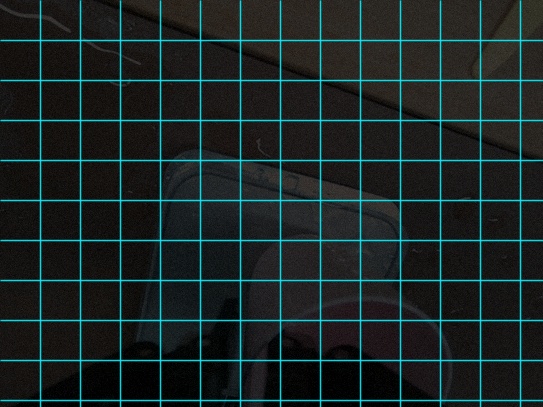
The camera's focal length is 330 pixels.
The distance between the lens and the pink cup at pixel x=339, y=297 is 11 cm.
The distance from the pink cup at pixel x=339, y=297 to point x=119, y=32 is 18 cm.
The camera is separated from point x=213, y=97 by 19 cm.
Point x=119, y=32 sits 18 cm from the camera.
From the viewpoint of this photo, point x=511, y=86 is 20 cm away.
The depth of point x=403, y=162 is 22 cm.
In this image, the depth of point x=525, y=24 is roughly 18 cm.
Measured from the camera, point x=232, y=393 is 22 cm away.
